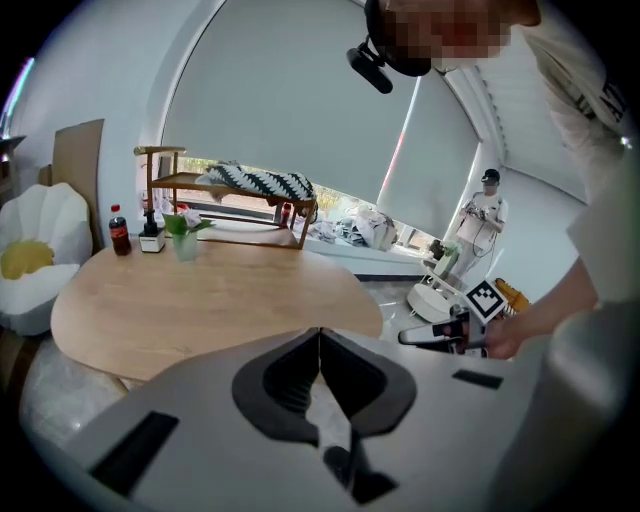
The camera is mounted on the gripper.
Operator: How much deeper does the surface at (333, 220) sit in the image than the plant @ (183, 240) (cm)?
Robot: It's 108.0 centimeters farther away.
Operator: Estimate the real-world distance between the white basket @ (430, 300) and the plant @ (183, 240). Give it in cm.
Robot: Looks like 163.9 centimeters.
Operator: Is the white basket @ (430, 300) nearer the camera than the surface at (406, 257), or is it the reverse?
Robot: Going with the white basket @ (430, 300).
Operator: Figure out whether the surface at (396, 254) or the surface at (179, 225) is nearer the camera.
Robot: I'd say the surface at (179, 225).
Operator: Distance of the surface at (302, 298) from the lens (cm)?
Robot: Looks like 41.5 centimeters.
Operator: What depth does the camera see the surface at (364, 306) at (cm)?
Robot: Estimated at 45.8 centimeters.
